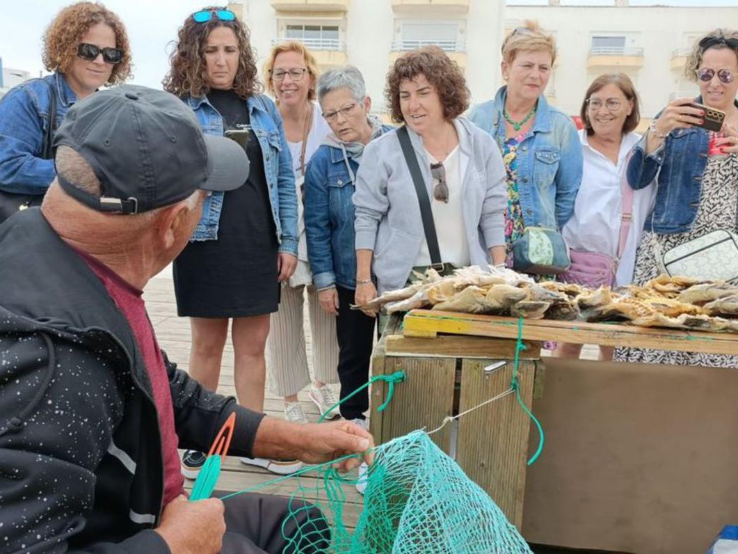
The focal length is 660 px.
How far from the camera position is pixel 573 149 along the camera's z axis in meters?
3.06

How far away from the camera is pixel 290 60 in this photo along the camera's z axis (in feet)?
11.1

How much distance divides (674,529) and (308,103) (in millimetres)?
2611

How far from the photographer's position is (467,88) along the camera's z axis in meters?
2.88

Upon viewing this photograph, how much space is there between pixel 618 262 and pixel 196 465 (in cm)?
217

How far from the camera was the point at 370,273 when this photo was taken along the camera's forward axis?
110 inches

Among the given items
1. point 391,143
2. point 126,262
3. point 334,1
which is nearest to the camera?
point 126,262

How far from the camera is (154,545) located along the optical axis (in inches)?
42.5

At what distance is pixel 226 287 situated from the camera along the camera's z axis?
2.76 m

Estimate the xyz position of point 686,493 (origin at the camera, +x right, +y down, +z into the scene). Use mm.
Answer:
(1036, 704, 2128)

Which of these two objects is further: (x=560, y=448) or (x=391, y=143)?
(x=391, y=143)

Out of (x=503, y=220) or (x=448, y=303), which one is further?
(x=503, y=220)

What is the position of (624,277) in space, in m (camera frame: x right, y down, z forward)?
(1.24, 0.00, 3.18)

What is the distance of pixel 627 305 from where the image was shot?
1.67 metres

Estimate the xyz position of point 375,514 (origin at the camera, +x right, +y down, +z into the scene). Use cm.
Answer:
(2, 57, 157)

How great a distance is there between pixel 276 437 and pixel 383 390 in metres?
0.28

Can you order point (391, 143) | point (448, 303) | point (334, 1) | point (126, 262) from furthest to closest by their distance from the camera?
point (334, 1), point (391, 143), point (448, 303), point (126, 262)

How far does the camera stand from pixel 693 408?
207cm

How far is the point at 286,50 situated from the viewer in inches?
135

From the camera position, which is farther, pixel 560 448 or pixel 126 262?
pixel 560 448

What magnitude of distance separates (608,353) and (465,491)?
6.90ft

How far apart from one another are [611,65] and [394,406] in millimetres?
34624

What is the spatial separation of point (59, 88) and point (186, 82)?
1.65ft
